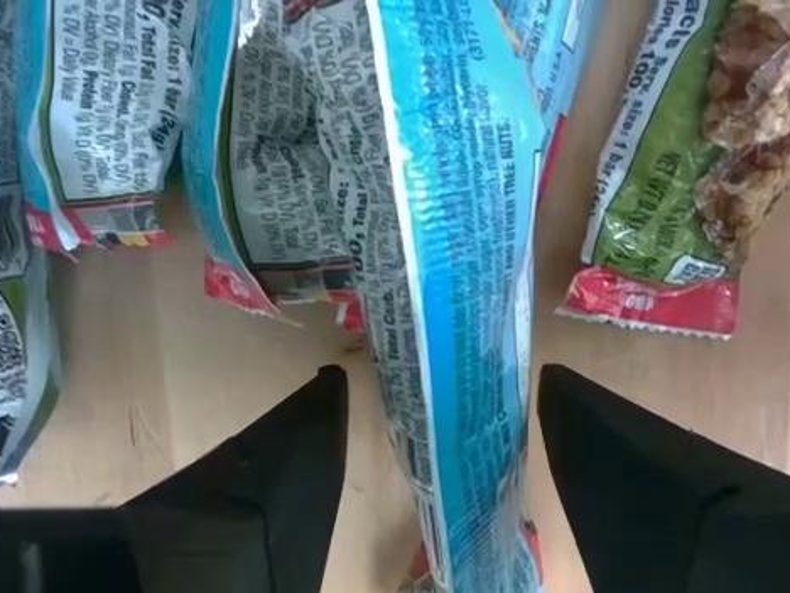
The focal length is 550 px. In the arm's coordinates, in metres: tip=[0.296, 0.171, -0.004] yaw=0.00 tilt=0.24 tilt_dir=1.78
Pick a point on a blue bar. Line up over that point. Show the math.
Blue bar: at (448, 289)
Where the gripper would land: (458, 393)
Error right in the image ≈ -0.003 m
Error up in the image ≈ 0.025 m
Image right, in the arm's axes = (cos(yaw), sin(yaw)) = (cos(0.00), sin(0.00)) = (1.000, 0.000)
Image up, in the arm's axes = (-sin(yaw), cos(yaw)) = (0.000, 1.000)
Move = error right × image right + error up × image up = -0.003 × (1.000, 0.000) + 0.025 × (0.000, 1.000) = (-0.003, 0.025) m
Target = tip + move = (0.296, 0.171) + (-0.003, 0.025) = (0.293, 0.196) m
Length of the move = √((-0.003)² + 0.025²) = 0.025 m
Lined up before moving (within 0.02 m)? 0.025 ≥ 0.02, so no
